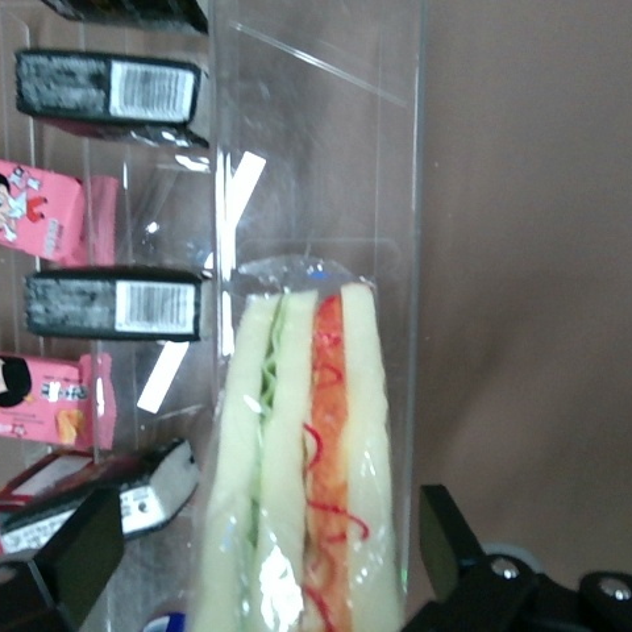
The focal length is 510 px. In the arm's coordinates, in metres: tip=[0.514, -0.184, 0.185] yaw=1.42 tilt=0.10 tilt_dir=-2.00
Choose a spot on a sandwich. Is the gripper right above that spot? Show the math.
Sandwich: at (296, 545)
Where the gripper would land: (275, 491)
Offset right in the image: about 0.010 m
Offset up in the image: about -0.004 m
Image right, in the arm's axes = (cos(yaw), sin(yaw)) = (cos(1.42), sin(1.42)) = (0.150, 0.989)
Image up, in the arm's axes = (-sin(yaw), cos(yaw)) = (-0.989, 0.150)
Move = offset right * image right + offset up * image up = 0.010 * (0.150, 0.989) + (-0.004) * (-0.989, 0.150) = (0.005, 0.009) m
Goal = tip + move = (0.514, -0.184) + (0.005, 0.009) = (0.519, -0.175) m
Distance to move = sqrt(0.005^2 + 0.009^2) = 0.010 m
Lined up (within 0.02 m)? 0.010 < 0.02, so yes
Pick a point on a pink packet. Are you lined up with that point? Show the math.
Pink packet: at (30, 398)
Where the gripper would land: (275, 491)
Offset right in the image: about -0.166 m
Offset up in the image: about -0.007 m, after correcting for the viewing angle (in raw pixels, the point is above the landing spot)
Image right, in the arm's axes = (cos(yaw), sin(yaw)) = (cos(1.42), sin(1.42)) = (0.150, 0.989)
Image up, in the arm's axes = (-sin(yaw), cos(yaw)) = (-0.989, 0.150)
Move = offset right * image right + offset up * image up = -0.166 * (0.150, 0.989) + (-0.007) * (-0.989, 0.150) = (-0.018, -0.165) m
Goal = tip + move = (0.514, -0.184) + (-0.018, -0.165) = (0.496, -0.349) m
Distance to move = sqrt((-0.018)^2 + (-0.165)^2) = 0.166 m
Lined up (within 0.02 m)? 0.166 >= 0.02, so no
